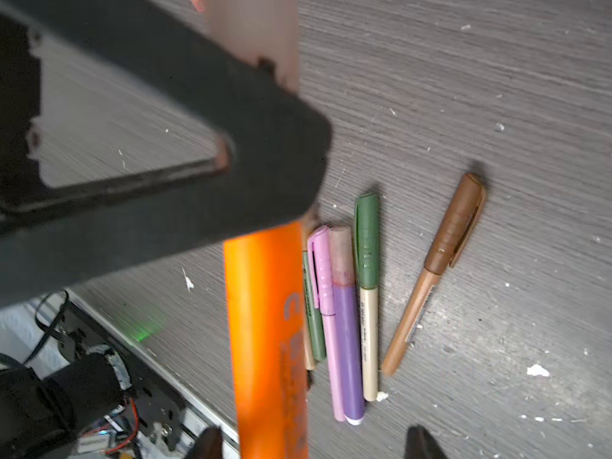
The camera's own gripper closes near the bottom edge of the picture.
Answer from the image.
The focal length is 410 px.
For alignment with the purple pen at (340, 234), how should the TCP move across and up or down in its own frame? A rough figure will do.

right 9mm / down 49mm

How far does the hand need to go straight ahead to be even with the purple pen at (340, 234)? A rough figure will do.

178mm

